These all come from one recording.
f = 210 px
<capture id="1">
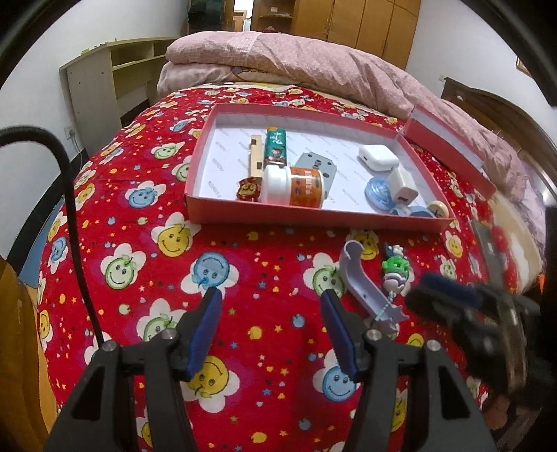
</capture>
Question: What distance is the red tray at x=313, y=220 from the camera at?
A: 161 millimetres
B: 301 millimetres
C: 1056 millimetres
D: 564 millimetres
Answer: A

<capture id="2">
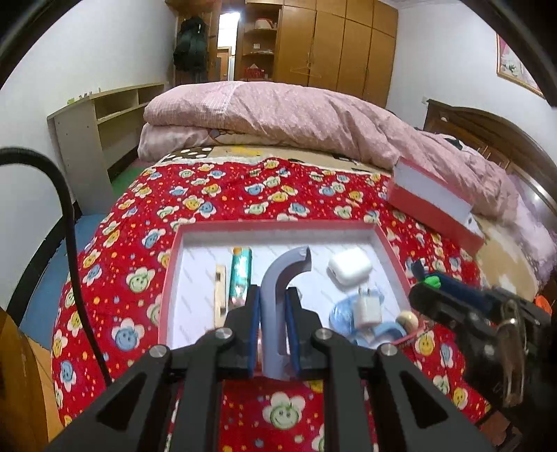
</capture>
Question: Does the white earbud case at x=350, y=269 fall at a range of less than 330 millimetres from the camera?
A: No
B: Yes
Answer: B

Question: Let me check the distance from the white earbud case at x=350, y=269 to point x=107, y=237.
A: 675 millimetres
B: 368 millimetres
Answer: B

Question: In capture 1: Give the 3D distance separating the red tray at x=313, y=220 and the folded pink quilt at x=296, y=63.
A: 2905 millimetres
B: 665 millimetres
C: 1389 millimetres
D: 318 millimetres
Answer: B

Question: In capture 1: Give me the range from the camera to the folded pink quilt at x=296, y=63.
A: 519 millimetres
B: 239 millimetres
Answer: A

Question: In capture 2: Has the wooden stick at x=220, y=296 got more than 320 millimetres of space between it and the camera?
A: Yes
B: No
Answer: B

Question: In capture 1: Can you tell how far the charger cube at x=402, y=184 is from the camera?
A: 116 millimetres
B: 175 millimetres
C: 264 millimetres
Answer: B

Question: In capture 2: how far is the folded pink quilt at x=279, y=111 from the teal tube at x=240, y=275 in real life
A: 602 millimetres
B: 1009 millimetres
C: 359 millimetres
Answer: A

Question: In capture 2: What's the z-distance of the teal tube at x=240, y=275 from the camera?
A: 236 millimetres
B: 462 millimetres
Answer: A

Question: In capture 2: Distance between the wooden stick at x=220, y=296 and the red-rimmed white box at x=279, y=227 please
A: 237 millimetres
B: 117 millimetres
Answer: B

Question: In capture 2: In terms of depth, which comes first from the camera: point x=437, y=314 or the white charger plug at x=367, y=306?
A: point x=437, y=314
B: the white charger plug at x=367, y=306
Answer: A

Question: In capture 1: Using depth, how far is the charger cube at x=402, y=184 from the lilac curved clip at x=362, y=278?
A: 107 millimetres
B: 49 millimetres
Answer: A

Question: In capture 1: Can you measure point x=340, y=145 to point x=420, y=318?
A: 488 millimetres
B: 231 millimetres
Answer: B

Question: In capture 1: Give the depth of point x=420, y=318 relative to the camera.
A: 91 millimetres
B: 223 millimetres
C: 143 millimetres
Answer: C

